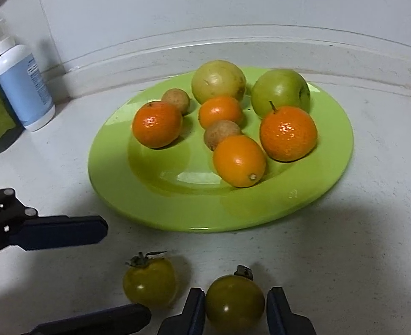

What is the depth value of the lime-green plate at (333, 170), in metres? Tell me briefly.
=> 0.155 m, roughly.
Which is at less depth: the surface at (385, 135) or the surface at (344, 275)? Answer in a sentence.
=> The surface at (344, 275) is the nearer one.
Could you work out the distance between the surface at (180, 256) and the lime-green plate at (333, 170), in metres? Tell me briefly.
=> Roughly 0.112 m.
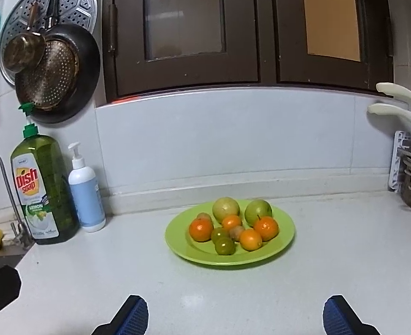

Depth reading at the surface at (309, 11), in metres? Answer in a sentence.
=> I'd say 0.553 m.
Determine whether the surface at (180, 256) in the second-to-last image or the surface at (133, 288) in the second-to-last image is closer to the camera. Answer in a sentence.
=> The surface at (133, 288) in the second-to-last image is the nearer one.
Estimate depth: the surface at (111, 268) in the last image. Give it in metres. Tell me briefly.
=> Roughly 0.378 m from the viewpoint.
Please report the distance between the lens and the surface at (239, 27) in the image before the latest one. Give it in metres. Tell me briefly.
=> Looks like 0.303 m.
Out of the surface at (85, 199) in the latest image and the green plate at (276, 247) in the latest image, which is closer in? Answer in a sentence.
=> The nearer one is the green plate at (276, 247) in the latest image.
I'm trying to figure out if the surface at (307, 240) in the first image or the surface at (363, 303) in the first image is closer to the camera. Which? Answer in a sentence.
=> The surface at (363, 303) in the first image is nearer the lens.
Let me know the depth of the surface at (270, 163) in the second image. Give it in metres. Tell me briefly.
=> 0.580 m from the camera.
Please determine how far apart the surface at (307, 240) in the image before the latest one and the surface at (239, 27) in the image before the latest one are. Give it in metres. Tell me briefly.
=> Straight line: 0.278 m.
